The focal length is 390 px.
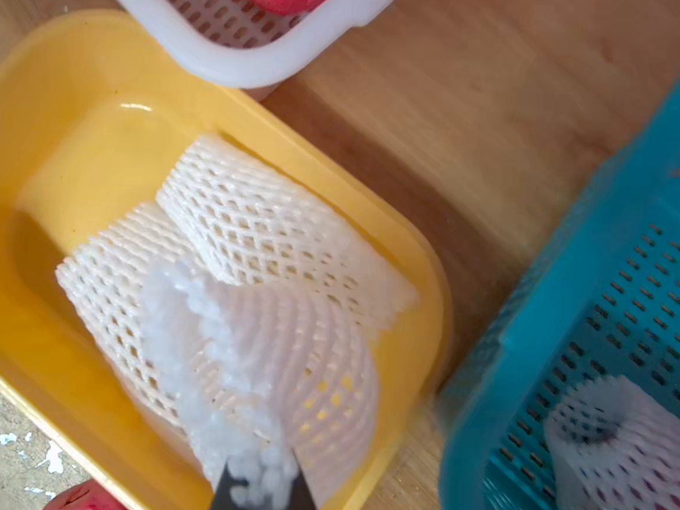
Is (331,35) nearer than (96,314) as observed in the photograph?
Yes

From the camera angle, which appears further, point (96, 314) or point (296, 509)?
point (96, 314)

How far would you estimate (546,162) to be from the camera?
0.941ft

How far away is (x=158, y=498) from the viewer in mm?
160

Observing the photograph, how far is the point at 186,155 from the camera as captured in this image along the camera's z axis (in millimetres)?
191

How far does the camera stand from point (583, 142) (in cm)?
29.4

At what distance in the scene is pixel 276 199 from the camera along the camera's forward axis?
192mm

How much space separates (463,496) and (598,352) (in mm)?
173

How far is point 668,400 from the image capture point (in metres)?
0.275

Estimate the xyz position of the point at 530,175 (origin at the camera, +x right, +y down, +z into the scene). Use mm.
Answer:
(118, -49, 283)

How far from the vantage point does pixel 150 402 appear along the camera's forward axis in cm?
17.9

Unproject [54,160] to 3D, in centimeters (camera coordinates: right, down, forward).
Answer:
(-17.6, -5.5, 21.2)

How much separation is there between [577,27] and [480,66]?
0.076m

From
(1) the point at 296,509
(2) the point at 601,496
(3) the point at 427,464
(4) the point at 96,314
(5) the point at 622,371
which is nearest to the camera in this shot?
(1) the point at 296,509

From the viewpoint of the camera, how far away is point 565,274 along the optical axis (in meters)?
0.158

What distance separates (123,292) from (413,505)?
196mm

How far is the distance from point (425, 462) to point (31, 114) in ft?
0.942

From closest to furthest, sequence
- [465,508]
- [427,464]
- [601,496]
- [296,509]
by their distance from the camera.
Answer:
[296,509] → [465,508] → [601,496] → [427,464]

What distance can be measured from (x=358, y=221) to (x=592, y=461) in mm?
140

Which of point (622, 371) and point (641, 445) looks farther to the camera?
point (622, 371)

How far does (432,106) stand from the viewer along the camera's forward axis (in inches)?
10.84

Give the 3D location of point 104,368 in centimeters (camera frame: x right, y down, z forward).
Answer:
(-13.6, 6.1, 20.6)
